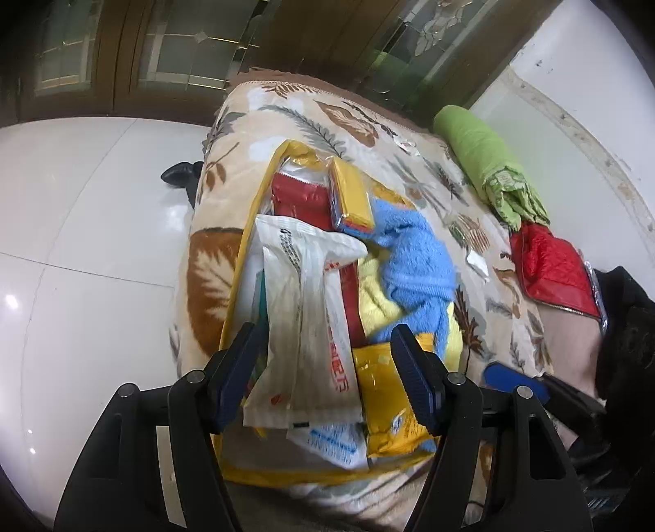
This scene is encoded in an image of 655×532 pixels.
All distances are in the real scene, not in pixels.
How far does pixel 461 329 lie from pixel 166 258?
67.5 cm

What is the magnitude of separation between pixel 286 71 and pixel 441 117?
63.8 cm

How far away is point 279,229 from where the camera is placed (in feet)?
0.45

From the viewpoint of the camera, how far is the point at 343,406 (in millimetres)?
131

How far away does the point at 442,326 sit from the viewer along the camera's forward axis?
0.562 feet

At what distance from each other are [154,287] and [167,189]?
34.2 cm

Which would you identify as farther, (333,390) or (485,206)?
(485,206)

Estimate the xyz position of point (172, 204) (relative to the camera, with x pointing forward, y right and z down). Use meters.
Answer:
(0.655, -0.463, -0.193)

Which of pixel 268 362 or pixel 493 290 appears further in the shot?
pixel 493 290

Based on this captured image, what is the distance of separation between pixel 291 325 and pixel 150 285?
0.58m

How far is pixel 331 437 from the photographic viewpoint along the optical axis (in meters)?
0.13

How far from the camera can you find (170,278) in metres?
0.56

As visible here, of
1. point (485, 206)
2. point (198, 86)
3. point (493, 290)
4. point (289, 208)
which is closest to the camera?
point (289, 208)

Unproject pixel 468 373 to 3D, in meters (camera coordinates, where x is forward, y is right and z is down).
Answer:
(0.271, 0.188, 0.137)

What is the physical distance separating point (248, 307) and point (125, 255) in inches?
24.29

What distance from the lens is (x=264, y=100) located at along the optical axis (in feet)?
1.24

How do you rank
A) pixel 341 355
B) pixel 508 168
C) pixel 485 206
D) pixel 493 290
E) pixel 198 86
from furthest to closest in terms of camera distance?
pixel 198 86
pixel 485 206
pixel 508 168
pixel 493 290
pixel 341 355

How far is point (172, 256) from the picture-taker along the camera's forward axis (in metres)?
0.59

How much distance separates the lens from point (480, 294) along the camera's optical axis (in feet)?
1.24

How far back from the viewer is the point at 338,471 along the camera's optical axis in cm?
12.3

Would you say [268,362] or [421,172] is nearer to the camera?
[268,362]

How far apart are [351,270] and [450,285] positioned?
77 mm

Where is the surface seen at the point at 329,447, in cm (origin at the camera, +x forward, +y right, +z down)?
(12.8, 0.3, 11.2)
